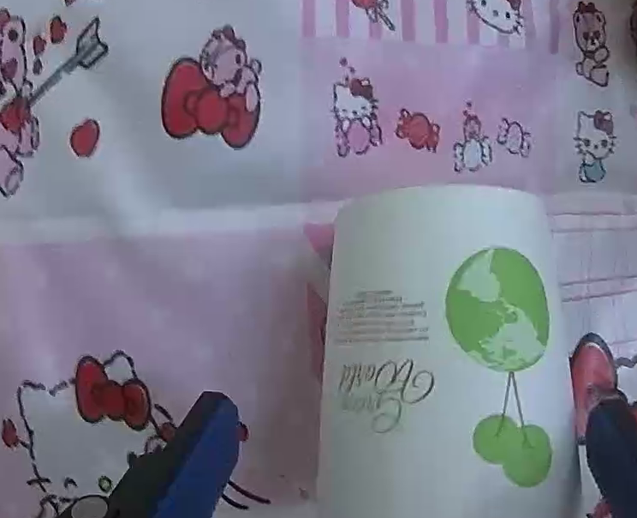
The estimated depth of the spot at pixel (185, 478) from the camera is 3.5 in.
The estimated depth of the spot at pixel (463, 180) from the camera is 5.8 in.
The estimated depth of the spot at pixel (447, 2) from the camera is 5.5 in.
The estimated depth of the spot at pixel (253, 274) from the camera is 5.5 in.
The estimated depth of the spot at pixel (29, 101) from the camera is 5.0 in.
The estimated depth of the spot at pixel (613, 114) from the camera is 5.9 in.
